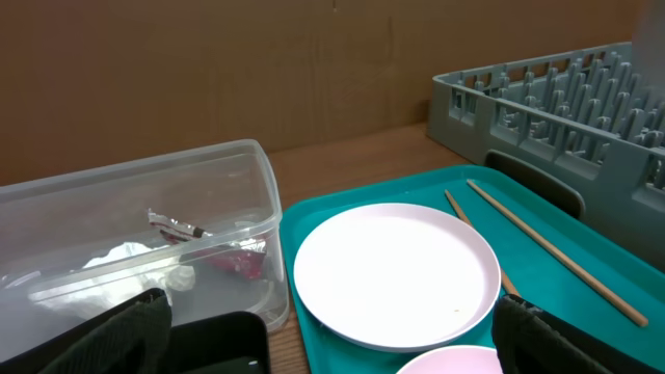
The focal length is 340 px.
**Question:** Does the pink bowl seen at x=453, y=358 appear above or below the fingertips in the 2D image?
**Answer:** below

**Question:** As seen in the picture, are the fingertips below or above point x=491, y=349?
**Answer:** above

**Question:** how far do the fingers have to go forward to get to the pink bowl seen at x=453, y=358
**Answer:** 0.066 m

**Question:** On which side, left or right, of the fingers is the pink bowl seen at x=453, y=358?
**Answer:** right

